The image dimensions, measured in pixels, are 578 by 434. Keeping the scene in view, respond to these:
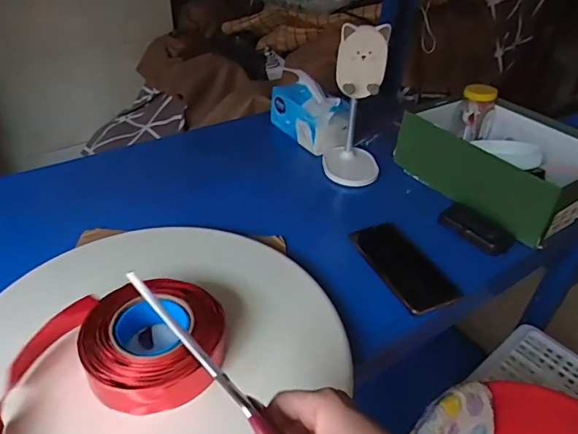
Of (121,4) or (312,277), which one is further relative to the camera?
(121,4)

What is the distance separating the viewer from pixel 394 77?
117.3cm

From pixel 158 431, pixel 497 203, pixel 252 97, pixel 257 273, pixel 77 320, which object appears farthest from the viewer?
pixel 252 97

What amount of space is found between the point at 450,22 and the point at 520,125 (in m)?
0.703

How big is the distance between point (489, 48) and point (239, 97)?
0.939 meters

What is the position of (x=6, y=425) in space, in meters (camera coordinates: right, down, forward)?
(-0.252, 0.186, 0.406)

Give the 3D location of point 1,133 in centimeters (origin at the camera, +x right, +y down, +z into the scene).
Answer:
(-91.5, -26.6, 145.4)

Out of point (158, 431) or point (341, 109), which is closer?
point (158, 431)

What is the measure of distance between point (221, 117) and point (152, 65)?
1.287ft

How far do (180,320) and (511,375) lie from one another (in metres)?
0.610

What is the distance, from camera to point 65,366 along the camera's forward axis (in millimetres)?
448

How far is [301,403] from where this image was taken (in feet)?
1.106

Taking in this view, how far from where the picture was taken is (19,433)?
40.5cm

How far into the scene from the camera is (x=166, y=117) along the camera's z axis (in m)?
1.328

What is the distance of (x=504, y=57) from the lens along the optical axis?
165.0 cm

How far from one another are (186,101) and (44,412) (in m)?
0.976

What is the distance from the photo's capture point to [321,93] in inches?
33.81

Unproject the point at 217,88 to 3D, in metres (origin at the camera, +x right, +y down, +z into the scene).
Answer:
(-0.195, -0.353, 1.252)

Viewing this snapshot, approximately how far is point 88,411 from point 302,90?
0.674 meters

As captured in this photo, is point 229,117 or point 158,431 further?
point 229,117

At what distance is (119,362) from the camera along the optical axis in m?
0.422

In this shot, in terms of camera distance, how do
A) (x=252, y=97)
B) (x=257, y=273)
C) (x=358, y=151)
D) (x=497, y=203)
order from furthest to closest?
(x=252, y=97) → (x=358, y=151) → (x=497, y=203) → (x=257, y=273)

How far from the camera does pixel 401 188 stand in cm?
81.2
